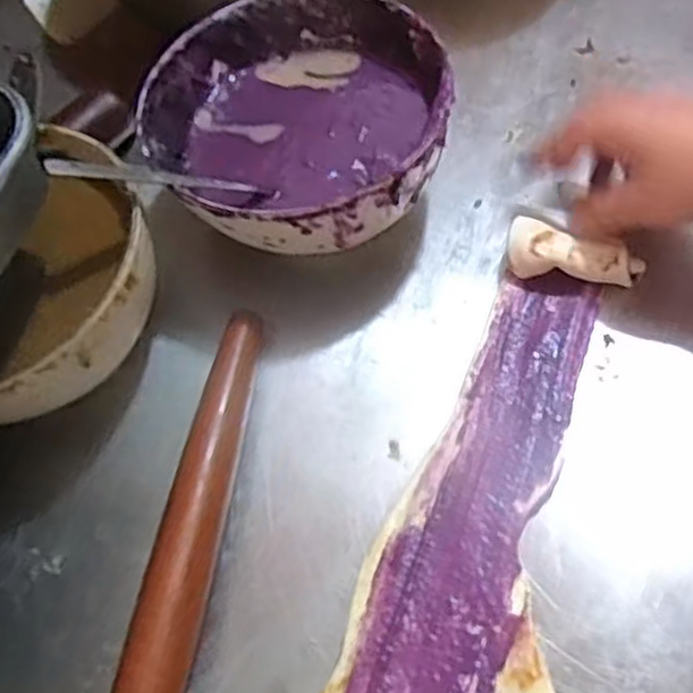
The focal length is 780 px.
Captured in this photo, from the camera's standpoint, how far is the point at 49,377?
0.415 metres

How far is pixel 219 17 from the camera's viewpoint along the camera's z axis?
0.516m

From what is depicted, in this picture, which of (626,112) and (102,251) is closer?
(626,112)

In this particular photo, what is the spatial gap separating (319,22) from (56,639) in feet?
1.302

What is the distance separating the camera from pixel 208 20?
0.513 metres

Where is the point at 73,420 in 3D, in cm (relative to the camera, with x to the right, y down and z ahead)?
(-15.3, 4.4, 48.2)

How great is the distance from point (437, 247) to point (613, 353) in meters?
0.136

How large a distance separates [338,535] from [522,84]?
0.347 metres

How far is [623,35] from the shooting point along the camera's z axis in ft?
1.845

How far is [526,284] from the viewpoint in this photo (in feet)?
1.513

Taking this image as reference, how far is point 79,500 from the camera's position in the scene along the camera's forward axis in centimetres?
46.5

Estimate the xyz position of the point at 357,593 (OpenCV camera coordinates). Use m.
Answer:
(0.007, 0.126, 0.395)

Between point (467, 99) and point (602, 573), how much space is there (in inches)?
13.62

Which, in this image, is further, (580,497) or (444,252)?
(444,252)

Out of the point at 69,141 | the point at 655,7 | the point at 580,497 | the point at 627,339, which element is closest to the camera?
the point at 580,497

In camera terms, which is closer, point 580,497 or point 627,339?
point 580,497

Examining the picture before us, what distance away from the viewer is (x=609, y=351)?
435 mm

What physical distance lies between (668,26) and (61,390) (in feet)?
1.589

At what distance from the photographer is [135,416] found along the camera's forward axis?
1.581 ft

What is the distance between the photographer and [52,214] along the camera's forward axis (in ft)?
1.590

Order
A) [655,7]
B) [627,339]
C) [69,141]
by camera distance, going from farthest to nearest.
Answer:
[655,7] → [69,141] → [627,339]

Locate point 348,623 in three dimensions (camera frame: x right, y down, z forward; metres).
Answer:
(0.002, 0.139, 0.391)

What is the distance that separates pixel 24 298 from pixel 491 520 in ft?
0.918
